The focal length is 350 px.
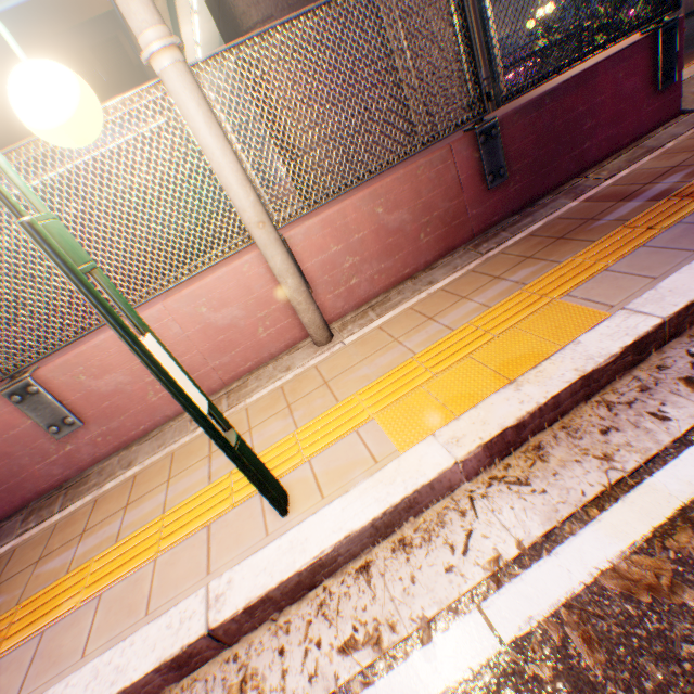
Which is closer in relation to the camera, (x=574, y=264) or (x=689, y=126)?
(x=574, y=264)

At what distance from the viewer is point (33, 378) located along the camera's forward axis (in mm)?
2750

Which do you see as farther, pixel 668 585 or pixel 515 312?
pixel 515 312

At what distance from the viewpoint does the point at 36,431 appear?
2969mm

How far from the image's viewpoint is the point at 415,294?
3.34m

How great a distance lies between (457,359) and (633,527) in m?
1.20

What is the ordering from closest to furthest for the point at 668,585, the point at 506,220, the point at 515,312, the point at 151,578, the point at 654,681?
the point at 654,681 → the point at 668,585 → the point at 151,578 → the point at 515,312 → the point at 506,220

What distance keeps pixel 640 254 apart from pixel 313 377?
2531mm

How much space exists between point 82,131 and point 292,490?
1922 millimetres

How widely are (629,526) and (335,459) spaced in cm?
138

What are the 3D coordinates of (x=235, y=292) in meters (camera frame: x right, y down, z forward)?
(-1.00, -0.49, 3.11)

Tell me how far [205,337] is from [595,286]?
3.09 metres

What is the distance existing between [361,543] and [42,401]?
9.33ft

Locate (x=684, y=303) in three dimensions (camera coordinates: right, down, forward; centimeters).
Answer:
(185, -24, 190)

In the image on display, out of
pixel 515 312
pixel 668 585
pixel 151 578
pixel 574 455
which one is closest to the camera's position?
pixel 668 585

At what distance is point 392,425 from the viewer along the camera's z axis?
2082 millimetres

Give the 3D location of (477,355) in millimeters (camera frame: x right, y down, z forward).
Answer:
(853, 53, 2266)

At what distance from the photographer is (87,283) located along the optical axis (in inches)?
47.7

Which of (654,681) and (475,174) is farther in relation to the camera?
(475,174)

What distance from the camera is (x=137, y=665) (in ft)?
5.12

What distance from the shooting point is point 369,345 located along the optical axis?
2.96 metres

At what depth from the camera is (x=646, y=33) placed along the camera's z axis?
3.61 m

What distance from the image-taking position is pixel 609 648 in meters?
1.15
